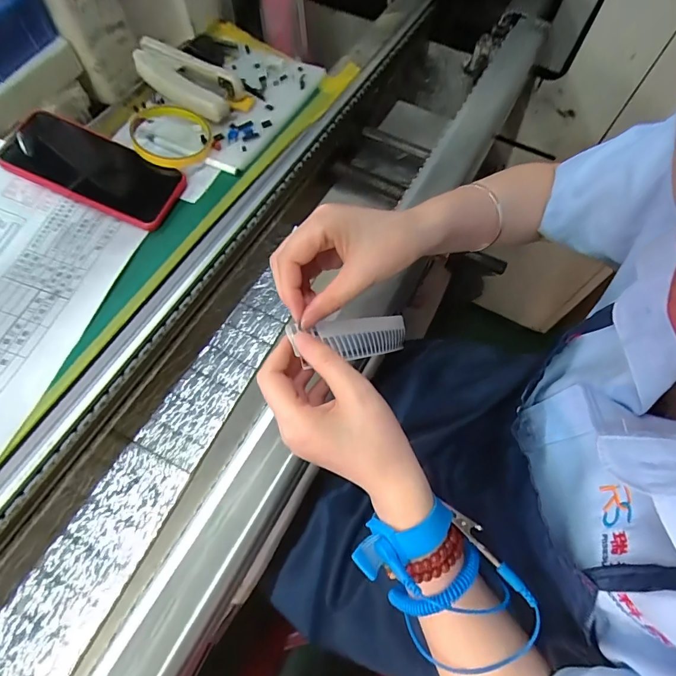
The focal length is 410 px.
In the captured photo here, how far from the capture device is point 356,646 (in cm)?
40.7

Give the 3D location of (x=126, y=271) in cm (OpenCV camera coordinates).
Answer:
(-19.8, -6.2, 38.5)

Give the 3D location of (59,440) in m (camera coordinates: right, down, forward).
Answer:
(-0.224, 0.082, 0.331)

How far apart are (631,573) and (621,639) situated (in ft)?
0.18

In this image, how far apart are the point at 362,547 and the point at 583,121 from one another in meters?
0.73

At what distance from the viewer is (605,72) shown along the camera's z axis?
589 millimetres

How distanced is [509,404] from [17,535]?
1.570 feet

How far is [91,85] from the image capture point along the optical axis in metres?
0.54

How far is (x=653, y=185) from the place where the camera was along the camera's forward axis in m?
0.28

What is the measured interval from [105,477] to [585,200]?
1.663 feet

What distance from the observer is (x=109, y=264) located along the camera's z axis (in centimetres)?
39.5

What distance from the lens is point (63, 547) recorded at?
15.17 inches

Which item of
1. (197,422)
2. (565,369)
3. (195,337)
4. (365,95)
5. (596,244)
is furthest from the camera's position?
(365,95)

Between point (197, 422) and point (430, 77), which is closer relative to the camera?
point (197, 422)

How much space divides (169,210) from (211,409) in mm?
213

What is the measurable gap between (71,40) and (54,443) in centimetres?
47.6

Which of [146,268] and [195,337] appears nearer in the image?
[146,268]

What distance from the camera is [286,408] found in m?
0.25

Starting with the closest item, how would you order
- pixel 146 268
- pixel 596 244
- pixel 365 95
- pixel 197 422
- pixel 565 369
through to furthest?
pixel 565 369 → pixel 596 244 → pixel 146 268 → pixel 197 422 → pixel 365 95

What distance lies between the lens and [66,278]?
1.254 ft

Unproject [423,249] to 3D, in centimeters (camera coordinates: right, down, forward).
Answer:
(6.1, -6.4, 29.5)

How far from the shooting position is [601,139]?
66.6cm

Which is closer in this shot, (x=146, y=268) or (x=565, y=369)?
(x=565, y=369)
